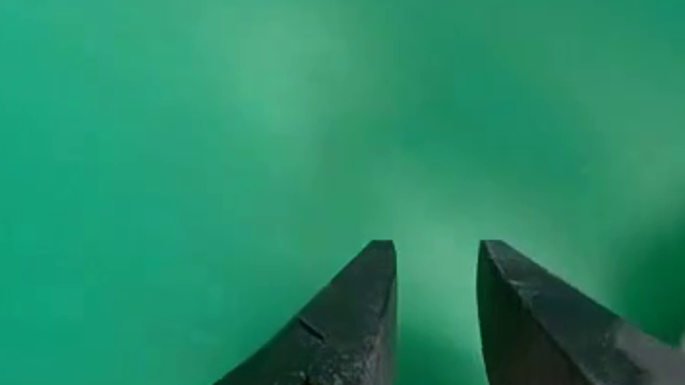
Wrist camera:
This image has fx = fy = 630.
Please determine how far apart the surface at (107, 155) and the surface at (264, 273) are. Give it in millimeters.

80 mm

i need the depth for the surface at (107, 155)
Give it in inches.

10.3 in

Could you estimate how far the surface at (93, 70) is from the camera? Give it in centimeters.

25.8 cm

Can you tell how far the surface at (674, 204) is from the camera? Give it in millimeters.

216 mm

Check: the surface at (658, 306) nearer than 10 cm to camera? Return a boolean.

false

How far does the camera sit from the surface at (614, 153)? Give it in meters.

0.218 m

